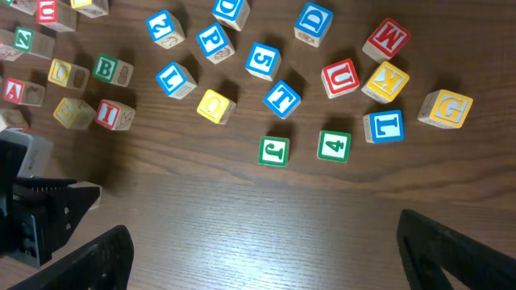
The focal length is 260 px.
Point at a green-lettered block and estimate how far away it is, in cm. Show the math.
Position in the image: (272, 144)
Edges: (259, 150), (288, 153)
Size in pixels = sqrt((288 - 259)**2 + (153 - 150)**2) = 29 px
True size ~ 3.1 cm
Depth = focal length * true size / size in pixels = 260 * 3.1 / 29 = 27.8 cm
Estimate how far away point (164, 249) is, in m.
0.34
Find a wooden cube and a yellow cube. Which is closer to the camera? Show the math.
Wooden cube: pixel (115, 113), depth ~ 31.8 cm
Yellow cube: pixel (388, 80), depth ~ 26.0 cm
Depths: 26.0 < 31.8
Closer to the camera: yellow cube
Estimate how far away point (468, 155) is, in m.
0.28
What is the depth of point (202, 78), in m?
0.33
